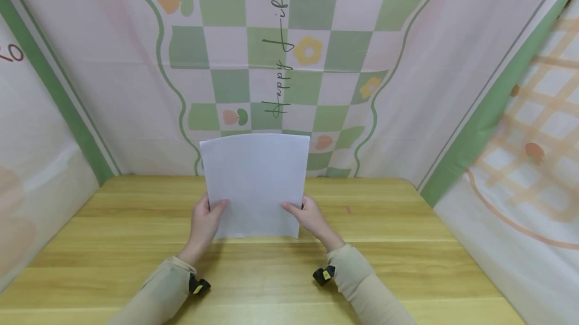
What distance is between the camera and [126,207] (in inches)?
21.91

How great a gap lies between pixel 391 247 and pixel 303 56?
0.540m

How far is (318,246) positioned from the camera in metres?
0.534

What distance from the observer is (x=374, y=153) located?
0.702 m

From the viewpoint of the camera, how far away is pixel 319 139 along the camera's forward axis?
62.9 centimetres

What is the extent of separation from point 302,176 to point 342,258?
0.183 meters

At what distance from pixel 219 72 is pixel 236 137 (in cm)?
22.1

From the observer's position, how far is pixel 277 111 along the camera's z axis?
1.861ft

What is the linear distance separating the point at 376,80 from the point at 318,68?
0.153 m

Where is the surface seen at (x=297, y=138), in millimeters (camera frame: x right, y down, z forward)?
(14, -49, 405)

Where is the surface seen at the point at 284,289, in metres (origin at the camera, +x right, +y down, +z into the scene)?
(-0.012, 0.288, 0.444)

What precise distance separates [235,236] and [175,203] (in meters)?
0.209

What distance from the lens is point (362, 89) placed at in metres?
0.536

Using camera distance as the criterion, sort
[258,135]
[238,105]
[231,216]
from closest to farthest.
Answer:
[258,135] < [231,216] < [238,105]

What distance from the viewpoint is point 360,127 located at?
2.063 feet

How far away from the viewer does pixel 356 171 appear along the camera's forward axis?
0.761 meters

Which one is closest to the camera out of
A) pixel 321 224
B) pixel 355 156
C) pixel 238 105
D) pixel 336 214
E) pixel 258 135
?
pixel 258 135

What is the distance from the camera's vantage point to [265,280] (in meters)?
0.456

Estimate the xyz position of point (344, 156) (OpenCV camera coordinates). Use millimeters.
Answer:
(175, -20, 704)

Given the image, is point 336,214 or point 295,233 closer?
point 295,233

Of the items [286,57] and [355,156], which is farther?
[355,156]

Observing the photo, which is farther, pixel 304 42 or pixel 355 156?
pixel 355 156

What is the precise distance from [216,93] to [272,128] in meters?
0.174
